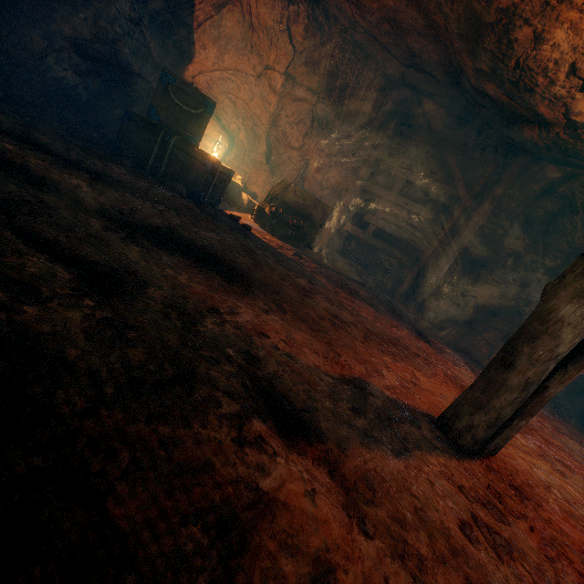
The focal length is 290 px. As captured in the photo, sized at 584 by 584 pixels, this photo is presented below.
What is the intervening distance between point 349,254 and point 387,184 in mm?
2589

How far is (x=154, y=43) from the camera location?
731cm

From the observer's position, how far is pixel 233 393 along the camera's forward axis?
133cm

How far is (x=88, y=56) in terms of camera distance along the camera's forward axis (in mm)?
6012

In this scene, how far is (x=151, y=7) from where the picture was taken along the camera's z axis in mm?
6820

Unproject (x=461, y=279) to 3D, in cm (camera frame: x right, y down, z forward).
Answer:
(481, -35, 829)

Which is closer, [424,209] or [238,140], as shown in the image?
[424,209]

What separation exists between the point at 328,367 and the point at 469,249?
8.46 metres

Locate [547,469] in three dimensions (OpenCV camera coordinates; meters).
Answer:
(2.40, 1.67, 2.74)

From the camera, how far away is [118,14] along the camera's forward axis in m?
5.91

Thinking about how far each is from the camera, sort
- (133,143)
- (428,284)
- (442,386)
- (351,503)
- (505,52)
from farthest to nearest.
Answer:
(428,284), (133,143), (505,52), (442,386), (351,503)

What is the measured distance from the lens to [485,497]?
183 centimetres

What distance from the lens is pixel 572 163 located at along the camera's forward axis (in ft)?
20.2

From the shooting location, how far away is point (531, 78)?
450 centimetres

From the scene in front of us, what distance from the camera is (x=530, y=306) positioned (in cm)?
773

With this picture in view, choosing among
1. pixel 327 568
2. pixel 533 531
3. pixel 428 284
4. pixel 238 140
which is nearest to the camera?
pixel 327 568

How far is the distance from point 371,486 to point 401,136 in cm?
1005

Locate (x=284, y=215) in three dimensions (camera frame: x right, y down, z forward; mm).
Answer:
(-180, -1768, 6777)

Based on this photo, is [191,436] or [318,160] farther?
[318,160]

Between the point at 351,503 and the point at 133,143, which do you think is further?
the point at 133,143

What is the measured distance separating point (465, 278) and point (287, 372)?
26.4 feet

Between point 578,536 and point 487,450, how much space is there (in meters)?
0.64

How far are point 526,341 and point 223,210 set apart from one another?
5.78 meters
